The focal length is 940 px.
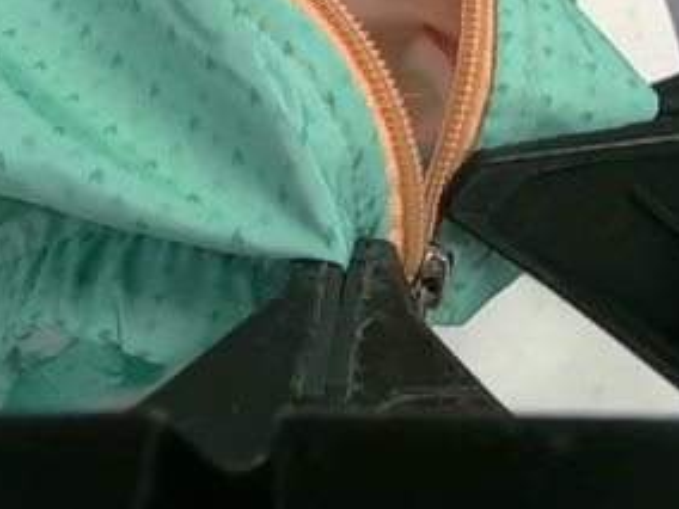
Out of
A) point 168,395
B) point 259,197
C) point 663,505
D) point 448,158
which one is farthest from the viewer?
point 448,158

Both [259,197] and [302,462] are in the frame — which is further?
[259,197]

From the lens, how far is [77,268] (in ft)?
0.577

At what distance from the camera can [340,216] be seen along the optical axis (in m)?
0.141

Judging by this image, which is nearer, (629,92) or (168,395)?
(168,395)

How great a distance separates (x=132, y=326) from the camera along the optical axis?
0.170 meters

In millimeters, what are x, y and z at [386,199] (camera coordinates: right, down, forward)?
(8, -9, 152)

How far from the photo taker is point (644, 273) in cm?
18.4

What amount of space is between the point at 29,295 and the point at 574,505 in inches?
6.38

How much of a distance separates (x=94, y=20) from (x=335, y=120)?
0.049m

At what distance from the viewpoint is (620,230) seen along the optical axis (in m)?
0.177

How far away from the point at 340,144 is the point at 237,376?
6.3 cm

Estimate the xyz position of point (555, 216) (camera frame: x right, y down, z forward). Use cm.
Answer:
(4.0, -0.7, 17.2)

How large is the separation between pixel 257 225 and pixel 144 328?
0.040 meters

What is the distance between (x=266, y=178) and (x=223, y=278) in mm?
26

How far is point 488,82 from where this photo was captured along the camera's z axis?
0.163 metres

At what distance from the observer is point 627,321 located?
18.7 centimetres

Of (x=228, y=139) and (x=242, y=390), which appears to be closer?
(x=242, y=390)

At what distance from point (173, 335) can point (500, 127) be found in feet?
0.223

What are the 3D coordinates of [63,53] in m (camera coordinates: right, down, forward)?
(-0.048, -0.035, 0.163)

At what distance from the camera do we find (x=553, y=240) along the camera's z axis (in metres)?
0.175

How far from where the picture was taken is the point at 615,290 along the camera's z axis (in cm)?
18.4

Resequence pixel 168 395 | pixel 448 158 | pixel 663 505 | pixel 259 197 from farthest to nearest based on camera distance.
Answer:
pixel 448 158
pixel 259 197
pixel 168 395
pixel 663 505
